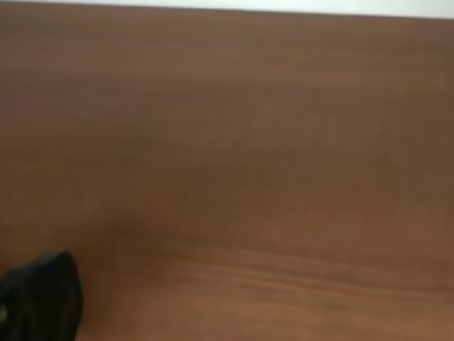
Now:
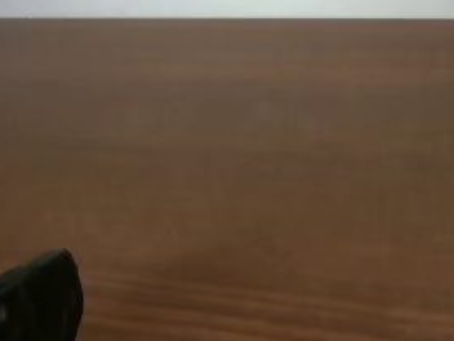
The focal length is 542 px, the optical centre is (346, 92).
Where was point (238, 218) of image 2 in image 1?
[265, 203]
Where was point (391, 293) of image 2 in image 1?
[360, 256]
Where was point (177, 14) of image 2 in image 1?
[191, 3]
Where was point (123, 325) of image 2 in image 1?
[207, 275]
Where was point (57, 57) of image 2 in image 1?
[103, 48]
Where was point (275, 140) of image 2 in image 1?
[283, 138]
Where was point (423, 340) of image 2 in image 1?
[376, 284]
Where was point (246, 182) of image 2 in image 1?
[267, 174]
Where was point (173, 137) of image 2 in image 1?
[211, 134]
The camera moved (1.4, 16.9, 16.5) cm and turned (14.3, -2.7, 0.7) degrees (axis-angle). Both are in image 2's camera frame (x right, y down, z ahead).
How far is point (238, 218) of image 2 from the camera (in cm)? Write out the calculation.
Same point in image 1: (265, 203)
Lens distortion: small
Corrected for the turn = (265, 203) rotated by (-14.3, 2.7, -0.7) degrees = (287, 355)
Shift in y = 355 − 218 = 137 px
Pixels from centre = 355 − 92 = 263 px
Depth = (focal length × move down − pixels from centre × move ahead) ÷ shift = (542 × 16.9 − 263 × 16.5) ÷ 137 = (9159.8 − 4339.5) ÷ 137 = 4820.3 ÷ 137 = 35.2 cm
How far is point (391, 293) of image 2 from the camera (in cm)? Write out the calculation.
Same point in image 1: (360, 256)
Lens distortion: small
Corrected for the turn = (360, 256) rotated by (-14.3, 2.7, -0.7) degrees = (392, 420)
Shift in y = 420 − 293 = 127 px
Pixels from centre = 420 − 92 = 328 px
Depth = (focal length × move down − pixels from centre × move ahead) ÷ shift = (542 × 16.9 − 328 × 16.5) ÷ 127 = (9159.8 − 5412) ÷ 127 = 3747.8 ÷ 127 = 29.5 cm
